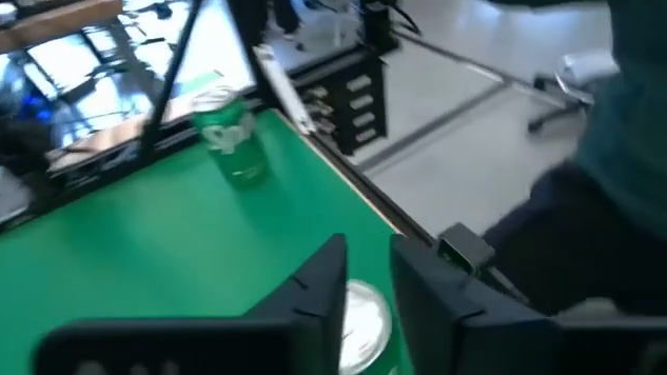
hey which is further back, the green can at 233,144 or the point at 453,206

Of the pair the green can at 233,144 and the point at 453,206, the one farther out is the point at 453,206.

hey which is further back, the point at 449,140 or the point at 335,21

Of the pair the point at 449,140 and the point at 335,21, the one farther out is the point at 335,21.

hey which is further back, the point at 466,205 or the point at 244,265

Of the pair the point at 466,205 and the point at 244,265, the one farther out is the point at 466,205.

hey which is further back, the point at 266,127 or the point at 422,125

Of the pair the point at 266,127 and the point at 422,125, the one farther out is the point at 422,125.

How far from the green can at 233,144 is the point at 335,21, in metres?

The green can at 233,144 lies at a distance from the point at 335,21 of about 2.56 meters.

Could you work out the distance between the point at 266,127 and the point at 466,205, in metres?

The 3D distance between the point at 266,127 and the point at 466,205 comes to 1.08 meters.

